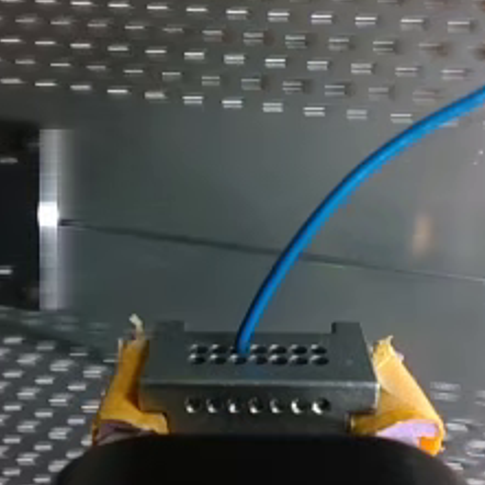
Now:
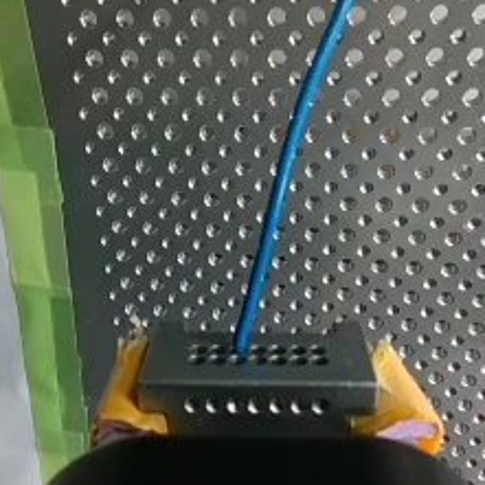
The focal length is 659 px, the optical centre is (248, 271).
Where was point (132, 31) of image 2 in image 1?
out of view
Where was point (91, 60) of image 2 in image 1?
out of view
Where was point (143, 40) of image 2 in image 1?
out of view
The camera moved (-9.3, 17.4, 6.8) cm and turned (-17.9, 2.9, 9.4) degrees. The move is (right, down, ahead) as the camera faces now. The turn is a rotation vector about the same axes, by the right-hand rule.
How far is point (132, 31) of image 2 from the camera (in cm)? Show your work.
Same point in image 1: out of view, so can't triangulate
Estimated depth ≈ 35.0 cm
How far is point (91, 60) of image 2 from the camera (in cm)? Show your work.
Same point in image 1: out of view, so can't triangulate
Estimated depth ≈ 36.2 cm
